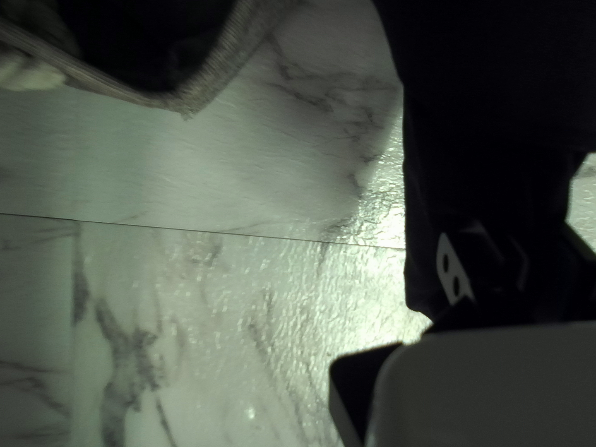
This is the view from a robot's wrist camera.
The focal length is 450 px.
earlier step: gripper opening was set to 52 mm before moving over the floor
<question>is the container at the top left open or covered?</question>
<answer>it looks open at the top.</answer>
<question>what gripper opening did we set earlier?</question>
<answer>it was set to 52 mm.</answer>
<question>Distance of the spot located at 496,99 from the lens in inches?</question>
<answer>5.3</answer>
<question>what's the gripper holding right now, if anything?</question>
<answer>nothing that i can see</answer>
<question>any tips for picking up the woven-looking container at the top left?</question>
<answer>grip it gently by the rim</answer>
